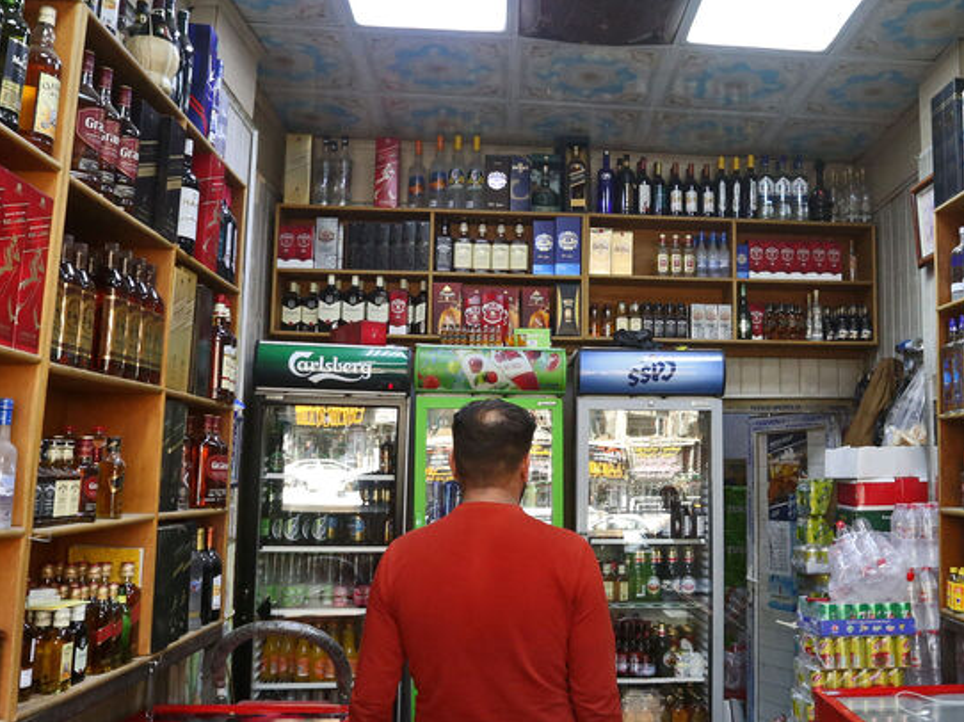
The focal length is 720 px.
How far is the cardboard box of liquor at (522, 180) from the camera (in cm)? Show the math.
Endpoints: (520, 155), (520, 211)
Actual size ≈ 37.2 cm
Size in pixels = 211 - 155 = 56 px
Distance = focal length * actual size / size in pixels = 720 * 37.2 / 56 = 478.3 cm
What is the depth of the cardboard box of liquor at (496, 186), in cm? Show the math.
Endpoints: (498, 155), (498, 210)
Actual size ≈ 37.0 cm
Size in pixels = 210 - 155 = 55 px
Distance = focal length * actual size / size in pixels = 720 * 37.0 / 55 = 484.4 cm
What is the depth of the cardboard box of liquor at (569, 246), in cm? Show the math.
Endpoints: (568, 216), (568, 275)
Actual size ≈ 39.0 cm
Size in pixels = 275 - 216 = 59 px
Distance = focal length * actual size / size in pixels = 720 * 39.0 / 59 = 475.9 cm
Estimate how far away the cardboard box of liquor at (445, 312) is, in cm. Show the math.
Endpoints: (447, 282), (447, 333)
Actual size ≈ 33.8 cm
Size in pixels = 333 - 282 = 51 px
Distance = focal length * actual size / size in pixels = 720 * 33.8 / 51 = 477.2 cm
